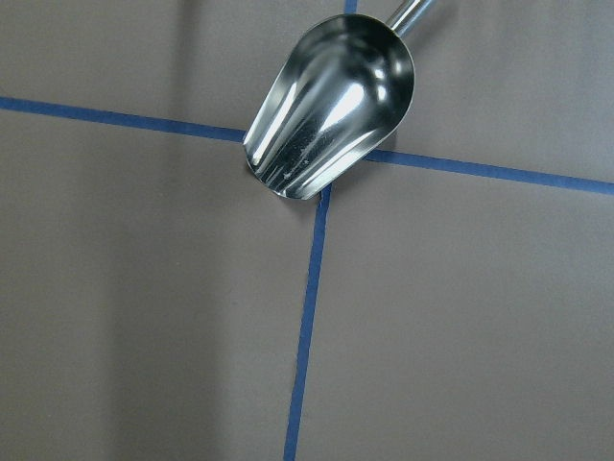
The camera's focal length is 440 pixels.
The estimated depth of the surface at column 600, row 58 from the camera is thirty-eight centimetres.
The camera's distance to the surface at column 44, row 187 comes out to thirty-six centimetres.
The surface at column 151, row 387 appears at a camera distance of thirty-seven centimetres.
